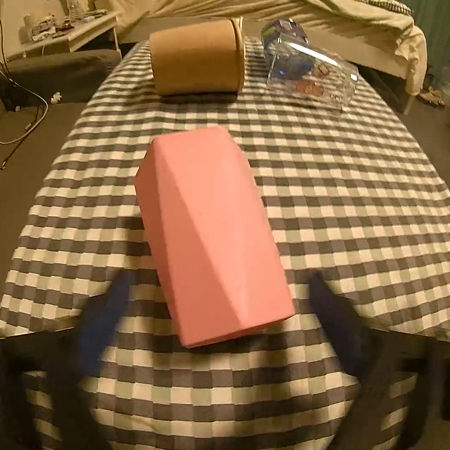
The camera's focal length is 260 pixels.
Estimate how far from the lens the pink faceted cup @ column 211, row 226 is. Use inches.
about 4.1 in
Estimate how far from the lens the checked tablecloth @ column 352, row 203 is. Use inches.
about 7.0 in
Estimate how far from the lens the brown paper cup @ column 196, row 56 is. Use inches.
about 8.2 in
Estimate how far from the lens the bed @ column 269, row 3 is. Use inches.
about 38.0 in
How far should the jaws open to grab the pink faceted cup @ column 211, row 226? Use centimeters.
about 5.4 cm
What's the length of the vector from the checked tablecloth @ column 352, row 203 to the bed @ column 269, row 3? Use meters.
about 1.281 m
